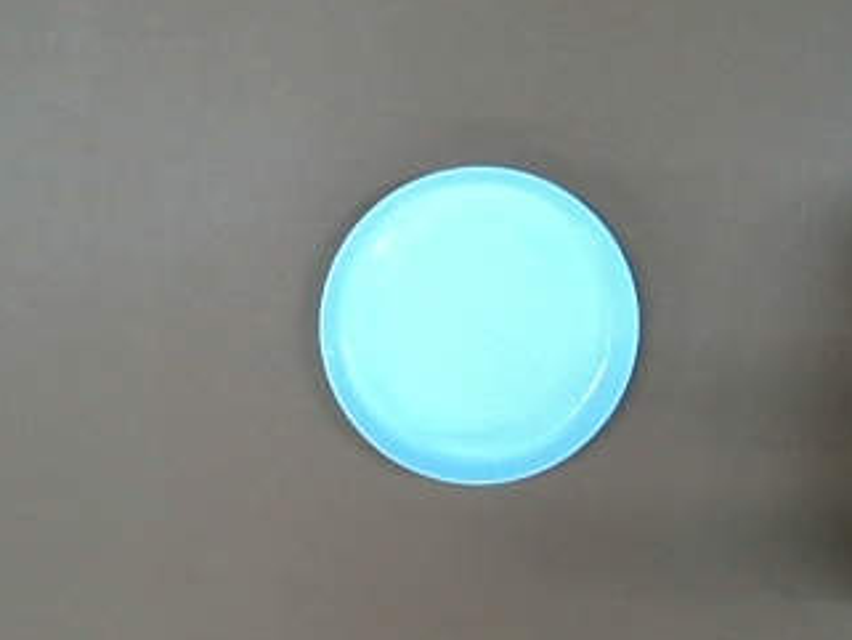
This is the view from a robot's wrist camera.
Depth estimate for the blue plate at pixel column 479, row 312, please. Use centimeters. That's 60.9 cm.
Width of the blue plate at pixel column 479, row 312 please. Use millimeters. Something like 184 mm.
